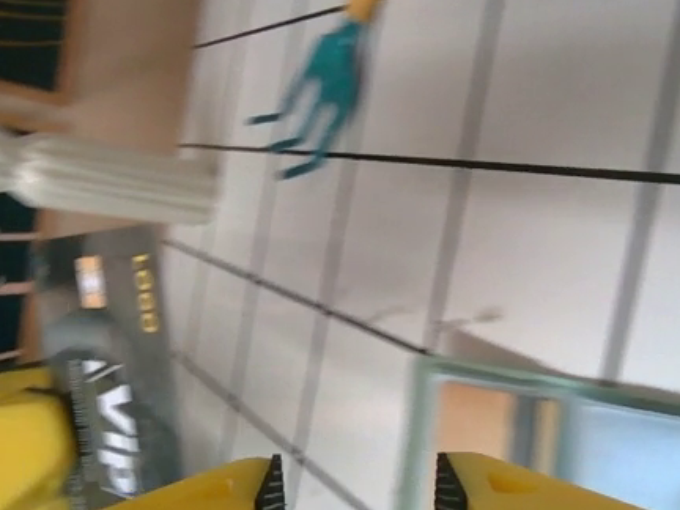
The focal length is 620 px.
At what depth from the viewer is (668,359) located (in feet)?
0.734

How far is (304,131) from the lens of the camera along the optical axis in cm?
44.1

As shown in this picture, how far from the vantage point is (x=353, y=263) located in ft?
1.258

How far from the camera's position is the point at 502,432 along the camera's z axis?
0.280 metres

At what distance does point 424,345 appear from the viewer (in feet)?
1.071

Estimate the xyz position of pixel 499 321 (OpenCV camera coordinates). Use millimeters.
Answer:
(74, 31, 288)

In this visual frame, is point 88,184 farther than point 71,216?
No

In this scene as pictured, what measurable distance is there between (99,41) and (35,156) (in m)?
0.234

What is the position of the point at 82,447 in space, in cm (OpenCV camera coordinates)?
(-6.0, 4.5, 14.5)

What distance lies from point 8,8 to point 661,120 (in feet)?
2.000

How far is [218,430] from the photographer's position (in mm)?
513

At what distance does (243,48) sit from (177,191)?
0.138 metres

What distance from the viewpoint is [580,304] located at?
0.837ft

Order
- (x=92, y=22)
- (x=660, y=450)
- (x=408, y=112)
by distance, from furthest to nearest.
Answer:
(x=92, y=22) → (x=408, y=112) → (x=660, y=450)

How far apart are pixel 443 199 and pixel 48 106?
0.486 meters

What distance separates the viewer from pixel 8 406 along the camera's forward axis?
0.487ft

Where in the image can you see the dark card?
[103, 376]

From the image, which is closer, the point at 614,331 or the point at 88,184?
the point at 614,331
